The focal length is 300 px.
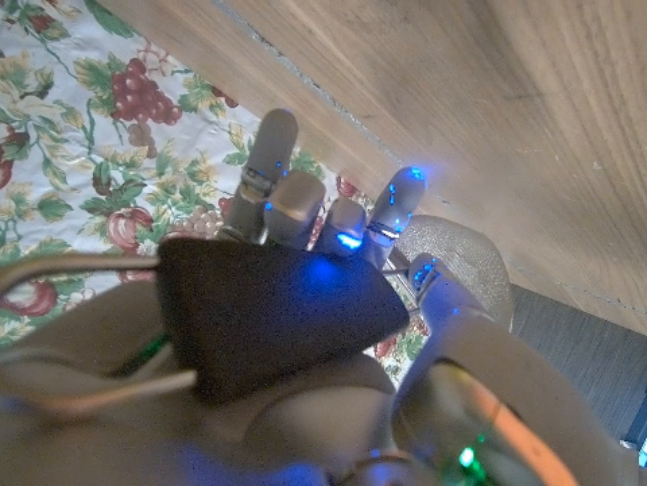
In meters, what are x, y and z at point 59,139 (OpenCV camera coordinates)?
(-0.359, -0.129, 0.436)

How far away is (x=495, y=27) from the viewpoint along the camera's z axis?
14.7cm

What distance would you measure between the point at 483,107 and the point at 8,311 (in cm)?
63.4

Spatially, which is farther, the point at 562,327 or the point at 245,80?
the point at 562,327

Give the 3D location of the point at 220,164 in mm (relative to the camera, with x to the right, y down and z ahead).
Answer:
(-175, -124, 532)

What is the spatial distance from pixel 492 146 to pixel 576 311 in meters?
1.94

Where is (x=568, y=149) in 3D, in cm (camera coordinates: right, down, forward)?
(16.5, -5.8, 19.7)

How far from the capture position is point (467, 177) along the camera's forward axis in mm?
321

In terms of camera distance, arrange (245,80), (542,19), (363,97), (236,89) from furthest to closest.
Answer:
(236,89) > (245,80) > (363,97) > (542,19)

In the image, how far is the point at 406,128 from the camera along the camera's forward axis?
29.1cm

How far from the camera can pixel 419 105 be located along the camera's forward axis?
0.796 ft

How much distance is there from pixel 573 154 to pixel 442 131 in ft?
0.32

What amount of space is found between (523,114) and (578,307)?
0.68 metres

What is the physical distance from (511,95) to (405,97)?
3.27 inches

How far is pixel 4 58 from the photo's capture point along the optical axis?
399 mm

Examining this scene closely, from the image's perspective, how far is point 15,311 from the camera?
0.45 metres

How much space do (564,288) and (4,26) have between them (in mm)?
921

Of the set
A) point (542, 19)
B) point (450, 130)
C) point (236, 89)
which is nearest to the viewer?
point (542, 19)

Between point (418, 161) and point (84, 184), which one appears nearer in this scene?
point (418, 161)

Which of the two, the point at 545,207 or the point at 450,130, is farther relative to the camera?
the point at 545,207

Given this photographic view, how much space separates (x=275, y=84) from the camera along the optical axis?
361mm

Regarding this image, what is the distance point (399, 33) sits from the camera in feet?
0.60

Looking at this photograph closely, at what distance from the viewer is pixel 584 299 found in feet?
1.82
